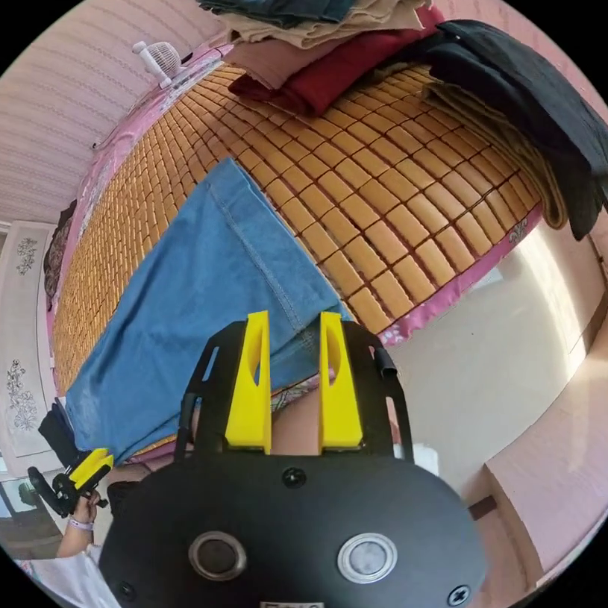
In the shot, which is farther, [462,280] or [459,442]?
[459,442]

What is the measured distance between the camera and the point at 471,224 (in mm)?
147

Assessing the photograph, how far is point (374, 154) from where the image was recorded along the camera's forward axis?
0.598ft

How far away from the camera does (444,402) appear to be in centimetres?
55.7

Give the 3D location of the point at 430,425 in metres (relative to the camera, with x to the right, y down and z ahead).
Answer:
(0.435, 0.404, 0.560)

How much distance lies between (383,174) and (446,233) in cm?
8.3

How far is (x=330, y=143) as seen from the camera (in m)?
0.200

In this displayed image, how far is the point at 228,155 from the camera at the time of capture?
9.76 inches

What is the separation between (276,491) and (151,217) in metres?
0.425

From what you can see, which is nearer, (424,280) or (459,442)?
(424,280)

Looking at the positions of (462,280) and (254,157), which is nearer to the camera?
(462,280)

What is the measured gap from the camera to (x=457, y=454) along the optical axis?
504 mm

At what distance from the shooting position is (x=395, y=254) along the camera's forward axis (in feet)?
0.555

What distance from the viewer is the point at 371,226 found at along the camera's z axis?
178mm

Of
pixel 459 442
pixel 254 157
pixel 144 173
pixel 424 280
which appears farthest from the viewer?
pixel 459 442

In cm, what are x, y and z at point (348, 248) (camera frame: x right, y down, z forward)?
(4.0, -5.0, 18.4)

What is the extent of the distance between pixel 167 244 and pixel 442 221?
33.6 cm

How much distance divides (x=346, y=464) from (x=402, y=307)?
14.6 centimetres

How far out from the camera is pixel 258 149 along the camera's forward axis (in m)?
0.232

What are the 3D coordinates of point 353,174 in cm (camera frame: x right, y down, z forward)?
(5.1, -13.2, 18.9)

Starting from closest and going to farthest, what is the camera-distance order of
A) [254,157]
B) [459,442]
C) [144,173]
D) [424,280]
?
[424,280]
[254,157]
[144,173]
[459,442]

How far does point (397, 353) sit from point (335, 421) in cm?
65.7

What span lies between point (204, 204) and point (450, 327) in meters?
0.729
